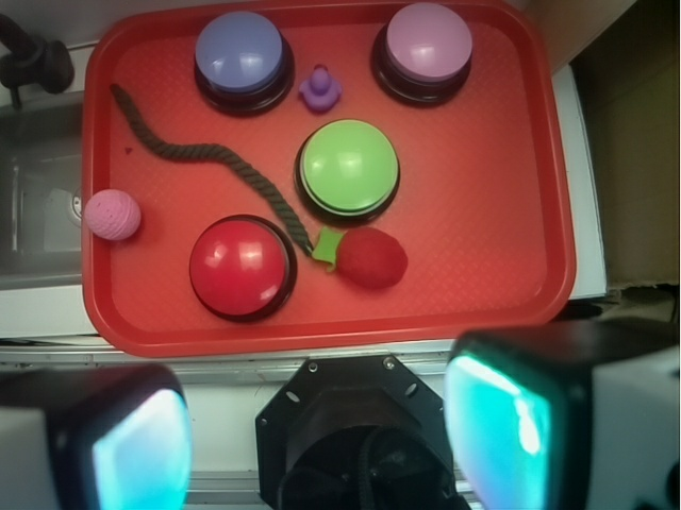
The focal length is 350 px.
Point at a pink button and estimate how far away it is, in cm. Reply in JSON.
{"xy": [428, 45], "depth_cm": 27.4}
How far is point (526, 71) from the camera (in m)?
0.305
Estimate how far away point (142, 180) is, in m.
0.295
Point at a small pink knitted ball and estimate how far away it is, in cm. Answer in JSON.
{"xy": [113, 216], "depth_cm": 25.6}
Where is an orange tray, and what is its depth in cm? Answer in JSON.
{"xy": [479, 213], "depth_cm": 29.7}
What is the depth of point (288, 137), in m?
0.298
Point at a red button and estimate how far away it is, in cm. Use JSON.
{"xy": [242, 265], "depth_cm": 25.3}
